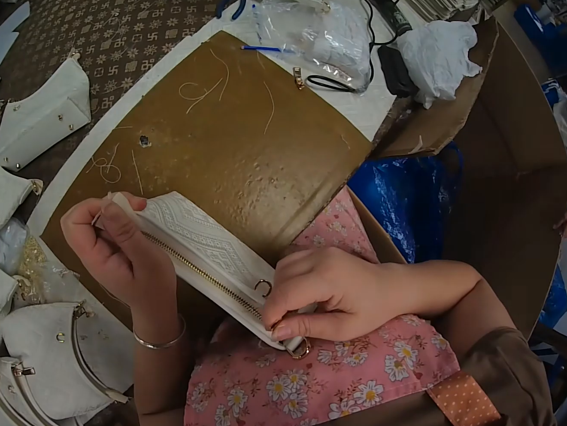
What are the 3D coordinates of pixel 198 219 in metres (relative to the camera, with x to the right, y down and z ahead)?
(-0.095, 0.006, 0.285)

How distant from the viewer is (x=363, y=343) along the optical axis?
0.188 metres

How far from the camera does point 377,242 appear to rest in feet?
1.876

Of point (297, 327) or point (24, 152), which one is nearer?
point (297, 327)

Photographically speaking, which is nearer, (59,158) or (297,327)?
(297,327)

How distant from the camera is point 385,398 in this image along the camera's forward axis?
14.1 centimetres

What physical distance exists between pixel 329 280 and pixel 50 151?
18.26 inches

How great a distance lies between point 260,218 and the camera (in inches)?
14.39

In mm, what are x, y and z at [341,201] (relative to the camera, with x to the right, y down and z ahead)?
(113, -22, 507)

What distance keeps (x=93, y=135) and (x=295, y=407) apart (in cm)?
44.2

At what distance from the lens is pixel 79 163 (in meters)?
0.317

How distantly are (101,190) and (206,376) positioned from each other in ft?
0.974

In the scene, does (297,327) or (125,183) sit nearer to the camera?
(297,327)

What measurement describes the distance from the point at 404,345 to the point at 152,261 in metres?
0.205

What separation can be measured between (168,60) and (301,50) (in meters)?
0.221

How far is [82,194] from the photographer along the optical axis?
315 millimetres

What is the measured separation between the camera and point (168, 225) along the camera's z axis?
0.721 ft

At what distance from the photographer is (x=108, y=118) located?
0.331 meters

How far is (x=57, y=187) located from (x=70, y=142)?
0.261 ft

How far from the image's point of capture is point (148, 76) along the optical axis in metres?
0.347

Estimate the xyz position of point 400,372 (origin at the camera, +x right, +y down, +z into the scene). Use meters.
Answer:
(0.092, 0.113, 0.155)
